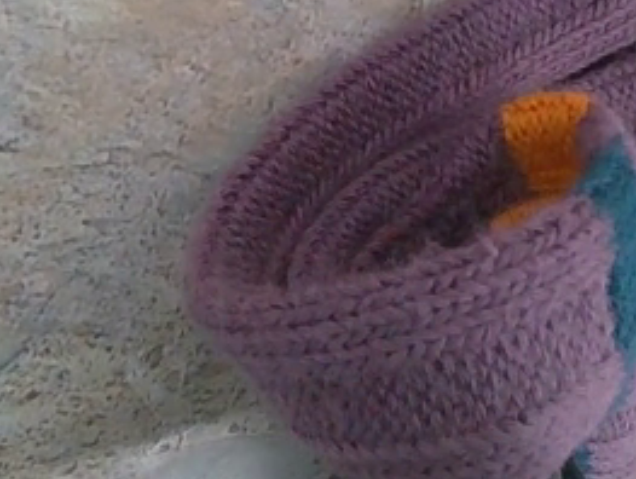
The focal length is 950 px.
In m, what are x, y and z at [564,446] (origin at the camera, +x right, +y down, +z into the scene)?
(0.020, 0.016, 0.076)

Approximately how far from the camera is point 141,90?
0.085m

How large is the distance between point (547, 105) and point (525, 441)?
0.103ft

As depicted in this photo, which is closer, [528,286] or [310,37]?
[528,286]

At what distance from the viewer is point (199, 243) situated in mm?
87

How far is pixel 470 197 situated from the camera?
0.091 metres

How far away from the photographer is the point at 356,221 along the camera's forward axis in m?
0.091

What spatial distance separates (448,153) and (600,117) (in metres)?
0.015

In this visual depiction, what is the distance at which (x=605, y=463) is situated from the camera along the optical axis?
95 mm

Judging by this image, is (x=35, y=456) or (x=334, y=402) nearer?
(x=334, y=402)

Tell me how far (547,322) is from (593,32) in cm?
3.5

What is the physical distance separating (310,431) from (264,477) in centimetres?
3.8

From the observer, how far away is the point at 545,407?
2.84 inches

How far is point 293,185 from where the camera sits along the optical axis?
0.090 m

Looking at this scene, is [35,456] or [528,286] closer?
[528,286]

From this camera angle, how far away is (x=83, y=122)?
0.084 metres

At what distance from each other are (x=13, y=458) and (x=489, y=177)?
0.172 ft

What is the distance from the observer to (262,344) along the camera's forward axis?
0.241 feet

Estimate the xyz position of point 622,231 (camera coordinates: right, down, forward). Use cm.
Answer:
(2.4, -0.1, 7.4)

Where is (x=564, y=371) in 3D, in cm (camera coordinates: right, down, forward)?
(1.9, 1.0, 7.2)

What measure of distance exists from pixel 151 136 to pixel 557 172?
1.47 inches
